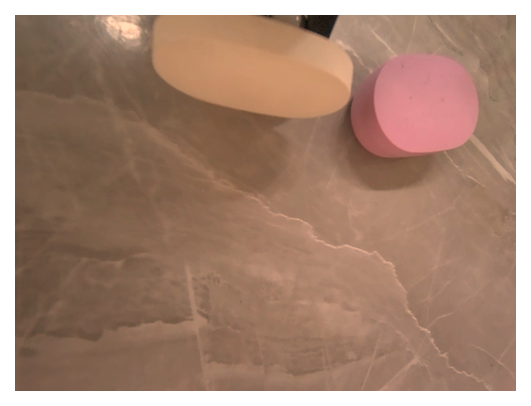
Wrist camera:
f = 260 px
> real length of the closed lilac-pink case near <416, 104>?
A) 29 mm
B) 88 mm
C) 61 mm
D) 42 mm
C)
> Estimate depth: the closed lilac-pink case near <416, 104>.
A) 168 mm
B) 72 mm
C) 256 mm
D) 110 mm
D)
